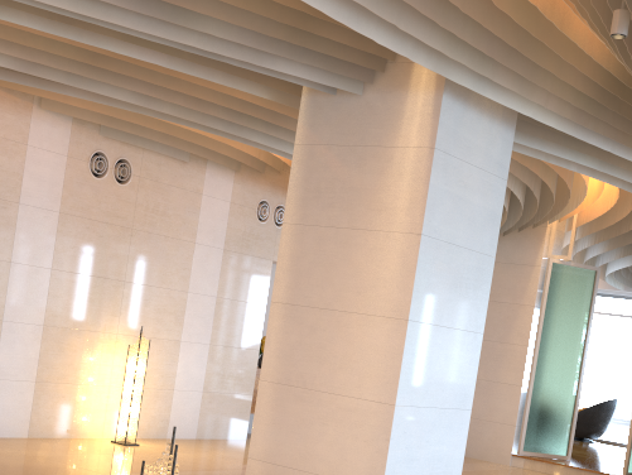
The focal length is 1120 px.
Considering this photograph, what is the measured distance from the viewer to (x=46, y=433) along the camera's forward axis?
1273 cm

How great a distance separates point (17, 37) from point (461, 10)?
3.89 meters

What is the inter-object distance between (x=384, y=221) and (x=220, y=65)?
1806 millimetres

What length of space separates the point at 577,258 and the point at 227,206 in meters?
9.78

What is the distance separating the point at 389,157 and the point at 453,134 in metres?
0.50

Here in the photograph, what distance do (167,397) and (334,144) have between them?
6686mm

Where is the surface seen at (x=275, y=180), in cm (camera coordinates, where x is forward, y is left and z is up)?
(1603, 58, 80)

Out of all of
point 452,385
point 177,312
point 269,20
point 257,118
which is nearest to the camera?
point 269,20

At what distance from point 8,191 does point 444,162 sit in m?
5.66

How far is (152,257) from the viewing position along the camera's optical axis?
46.0 ft

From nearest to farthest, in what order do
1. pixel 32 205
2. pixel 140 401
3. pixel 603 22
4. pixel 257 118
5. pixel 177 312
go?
pixel 603 22
pixel 257 118
pixel 32 205
pixel 140 401
pixel 177 312

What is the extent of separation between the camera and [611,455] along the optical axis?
21.0 m

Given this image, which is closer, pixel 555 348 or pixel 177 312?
pixel 177 312

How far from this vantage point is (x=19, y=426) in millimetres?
12385

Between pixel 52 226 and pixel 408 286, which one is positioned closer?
pixel 408 286

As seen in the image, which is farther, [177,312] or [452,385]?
[177,312]

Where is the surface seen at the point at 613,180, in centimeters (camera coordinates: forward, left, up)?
(1107, -286, 53)

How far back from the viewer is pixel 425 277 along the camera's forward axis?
828 cm

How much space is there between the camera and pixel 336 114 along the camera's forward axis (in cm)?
875

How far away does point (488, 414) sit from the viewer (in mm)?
18290

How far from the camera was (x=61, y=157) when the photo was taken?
1268 cm

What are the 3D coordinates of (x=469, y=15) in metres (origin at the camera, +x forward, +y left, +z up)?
(7.13, -0.94, 1.34)

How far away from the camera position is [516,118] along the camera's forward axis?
30.5ft
